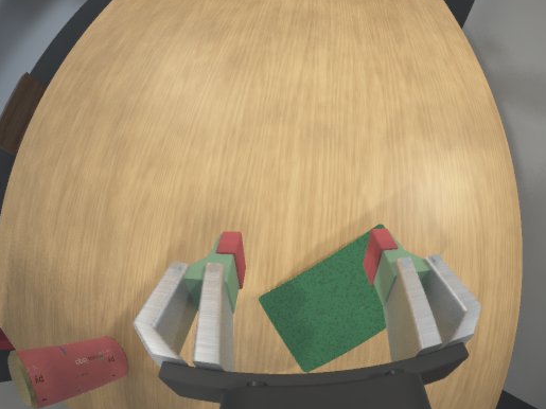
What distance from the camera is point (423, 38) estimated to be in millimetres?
242

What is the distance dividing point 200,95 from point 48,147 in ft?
1.183

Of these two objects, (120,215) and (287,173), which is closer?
(287,173)

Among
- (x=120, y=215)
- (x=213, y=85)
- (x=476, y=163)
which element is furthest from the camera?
(x=213, y=85)

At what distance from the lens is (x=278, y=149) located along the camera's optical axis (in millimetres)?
232

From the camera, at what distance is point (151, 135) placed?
0.878 feet

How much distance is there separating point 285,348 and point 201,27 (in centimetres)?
45.5

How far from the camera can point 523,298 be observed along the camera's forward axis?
32.5cm

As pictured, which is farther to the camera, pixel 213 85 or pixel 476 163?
pixel 213 85

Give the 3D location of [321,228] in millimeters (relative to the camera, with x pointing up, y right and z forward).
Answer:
(-21, 42, 207)

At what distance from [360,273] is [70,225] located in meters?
0.365

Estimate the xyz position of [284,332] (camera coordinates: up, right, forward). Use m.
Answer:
(-0.091, 0.007, 0.157)

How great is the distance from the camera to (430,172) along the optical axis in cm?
20.0

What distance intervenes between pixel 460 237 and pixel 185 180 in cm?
28.1

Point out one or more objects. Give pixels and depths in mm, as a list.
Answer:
- sponge [327, 307]: 156 mm
- can [86, 358]: 151 mm

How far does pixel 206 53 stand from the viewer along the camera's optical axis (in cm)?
29.1

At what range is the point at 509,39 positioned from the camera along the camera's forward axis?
318 millimetres

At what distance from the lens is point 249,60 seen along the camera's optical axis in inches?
10.68
